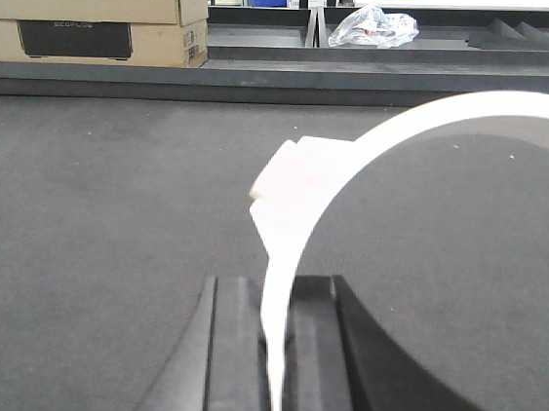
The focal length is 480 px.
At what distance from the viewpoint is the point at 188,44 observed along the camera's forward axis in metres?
1.111

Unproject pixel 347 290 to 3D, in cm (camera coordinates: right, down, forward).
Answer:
(1.6, 1.8, 10.5)

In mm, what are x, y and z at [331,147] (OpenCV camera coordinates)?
(17, -17, 141)

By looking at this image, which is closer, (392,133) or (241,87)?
(392,133)

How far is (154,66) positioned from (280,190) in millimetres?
996

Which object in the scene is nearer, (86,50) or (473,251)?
(473,251)

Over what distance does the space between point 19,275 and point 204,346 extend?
0.545 meters

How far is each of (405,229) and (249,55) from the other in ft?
2.833

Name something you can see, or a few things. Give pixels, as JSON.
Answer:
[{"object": "plastic bag", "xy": [372, 26]}]

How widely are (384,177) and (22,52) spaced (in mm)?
869

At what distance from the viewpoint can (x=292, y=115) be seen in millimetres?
991

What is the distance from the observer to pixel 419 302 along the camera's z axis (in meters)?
0.521

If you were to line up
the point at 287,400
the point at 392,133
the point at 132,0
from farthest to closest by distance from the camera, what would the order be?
the point at 132,0 → the point at 392,133 → the point at 287,400

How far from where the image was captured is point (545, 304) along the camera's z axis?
52.5cm

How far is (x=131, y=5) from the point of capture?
101.6 centimetres

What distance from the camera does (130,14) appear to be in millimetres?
1028

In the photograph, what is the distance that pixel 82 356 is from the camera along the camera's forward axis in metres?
0.459

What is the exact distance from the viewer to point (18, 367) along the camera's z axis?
0.447 meters
